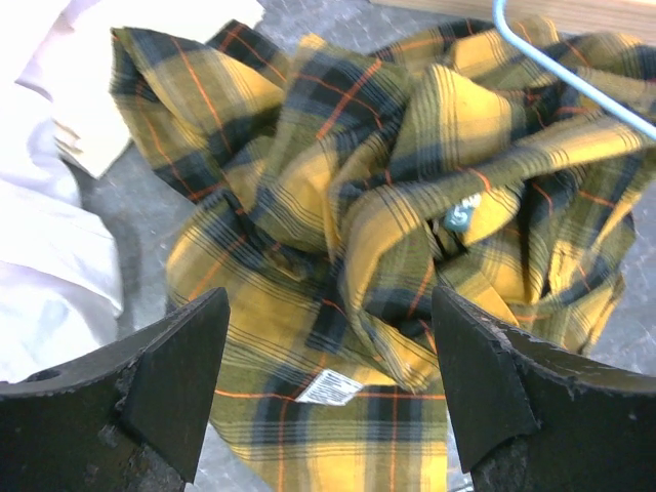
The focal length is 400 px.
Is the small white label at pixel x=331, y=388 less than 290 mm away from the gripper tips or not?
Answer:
Yes
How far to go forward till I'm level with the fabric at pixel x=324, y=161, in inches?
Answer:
4.1 in forward.
